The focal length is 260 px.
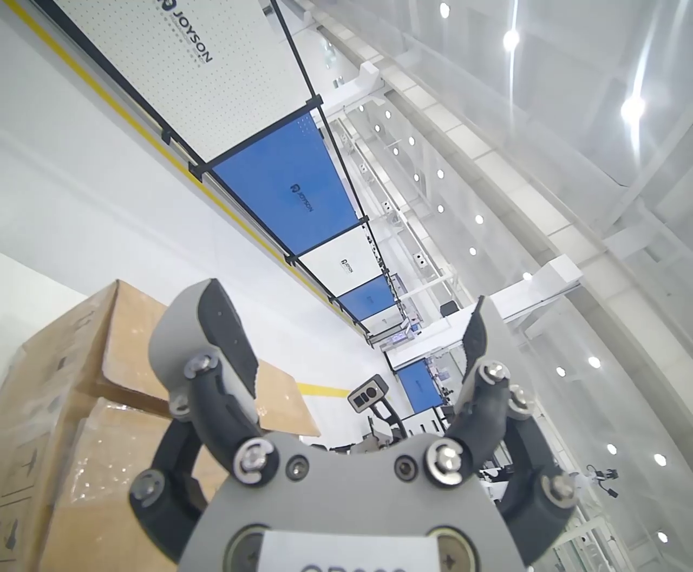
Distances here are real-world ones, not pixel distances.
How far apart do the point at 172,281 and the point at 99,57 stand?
1413mm

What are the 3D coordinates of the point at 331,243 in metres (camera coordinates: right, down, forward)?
(-0.268, -0.552, 3.354)

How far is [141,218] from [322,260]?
2.41 m

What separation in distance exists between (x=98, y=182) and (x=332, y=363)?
2.65m

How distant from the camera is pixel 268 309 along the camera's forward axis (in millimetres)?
2201

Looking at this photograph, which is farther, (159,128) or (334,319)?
(334,319)

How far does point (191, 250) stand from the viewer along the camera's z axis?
1.56m

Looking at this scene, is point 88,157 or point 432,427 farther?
point 432,427

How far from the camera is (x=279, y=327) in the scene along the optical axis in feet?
7.34

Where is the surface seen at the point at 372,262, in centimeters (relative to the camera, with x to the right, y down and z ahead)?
(32.0, -36.2, 407.0)

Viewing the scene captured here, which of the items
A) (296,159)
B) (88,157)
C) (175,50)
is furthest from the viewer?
(296,159)

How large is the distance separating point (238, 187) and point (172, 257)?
3.870ft

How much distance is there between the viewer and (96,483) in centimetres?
14.5

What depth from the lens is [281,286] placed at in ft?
8.98

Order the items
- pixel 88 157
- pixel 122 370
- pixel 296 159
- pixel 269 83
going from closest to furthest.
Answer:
pixel 122 370
pixel 88 157
pixel 269 83
pixel 296 159

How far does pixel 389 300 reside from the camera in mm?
5444

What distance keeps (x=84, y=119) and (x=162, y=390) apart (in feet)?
5.84

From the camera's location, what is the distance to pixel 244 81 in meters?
1.70

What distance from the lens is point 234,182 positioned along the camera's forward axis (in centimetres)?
223.7

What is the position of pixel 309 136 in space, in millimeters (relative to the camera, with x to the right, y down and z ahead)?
(-366, -1263, 2147)

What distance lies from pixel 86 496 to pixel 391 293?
16.972 ft

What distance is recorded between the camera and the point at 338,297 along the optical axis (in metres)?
4.53

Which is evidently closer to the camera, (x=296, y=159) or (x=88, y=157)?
(x=88, y=157)
